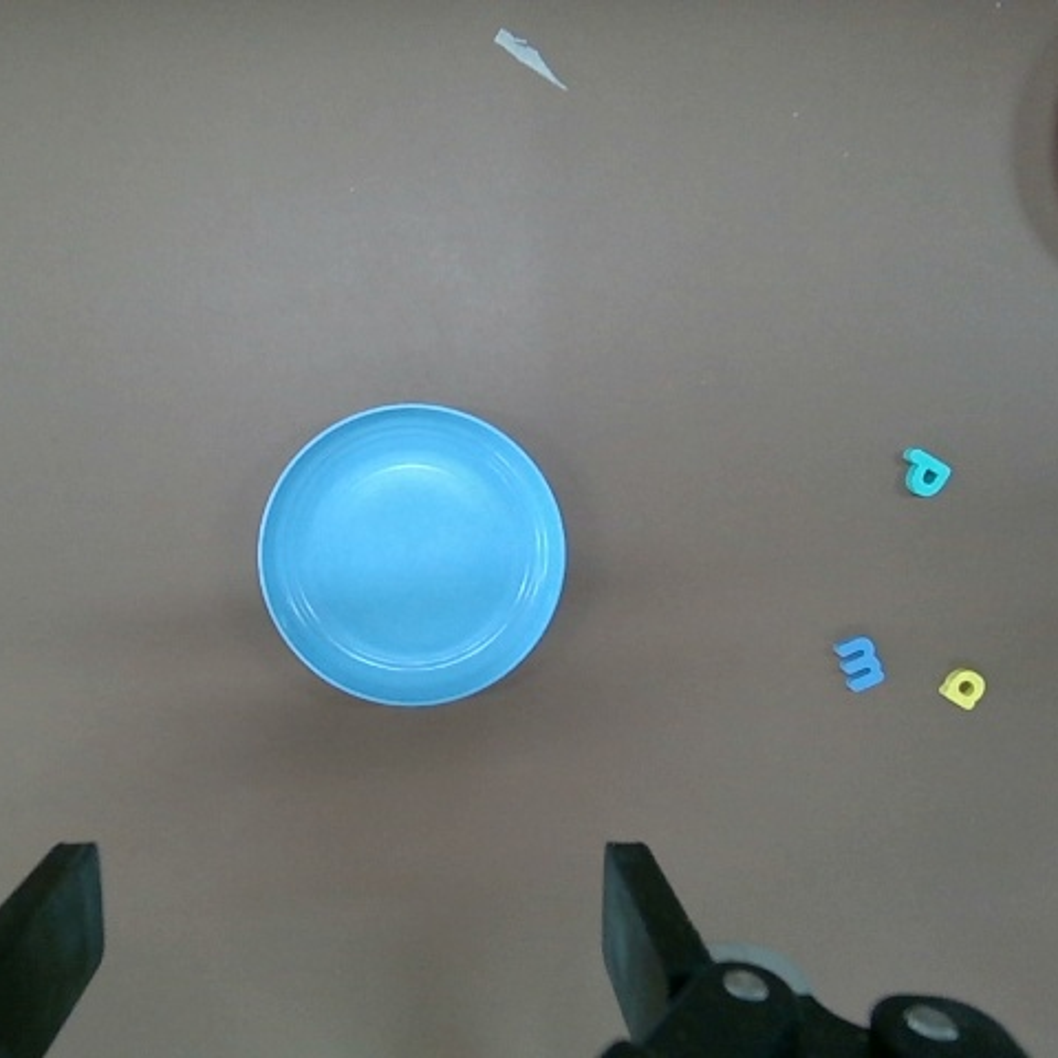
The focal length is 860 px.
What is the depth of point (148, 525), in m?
0.57
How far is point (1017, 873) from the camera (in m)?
0.62
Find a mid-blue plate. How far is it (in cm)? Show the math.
Position in the image: (411, 554)
Edge pixels: (258, 555), (565, 555)
Size in pixels = 565 - 258 = 307 px
Physical size ≈ 19.7 cm
Distance from the camera = focal length * physical size / size in pixels = 860 * 19.7 / 307 = 55.2 cm
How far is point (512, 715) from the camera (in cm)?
59.1
